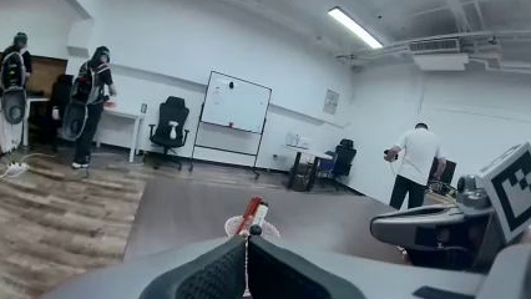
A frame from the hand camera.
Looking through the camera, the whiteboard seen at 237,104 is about 331.7cm away.
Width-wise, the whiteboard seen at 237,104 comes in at 112.9cm.
